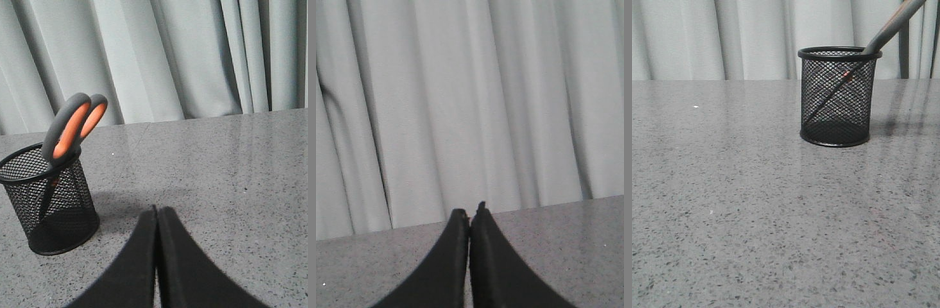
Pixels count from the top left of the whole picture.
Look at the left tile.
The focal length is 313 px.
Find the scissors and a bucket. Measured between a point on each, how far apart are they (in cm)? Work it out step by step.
Scissors: at (73, 129), depth ≈ 27.9 cm
Bucket: at (47, 199), depth ≈ 30.9 cm
Offset across the image ≈ 7.5 cm
Depth offset = 30.9 - 27.9 = 3.0 cm
Distance = sqrt(offset across the image^2 + depth offset^2) = sqrt(7.5^2 + 3.0^2) = 8.1 cm
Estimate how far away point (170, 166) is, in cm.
46.6
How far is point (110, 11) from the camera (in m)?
0.58
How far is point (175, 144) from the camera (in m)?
0.53
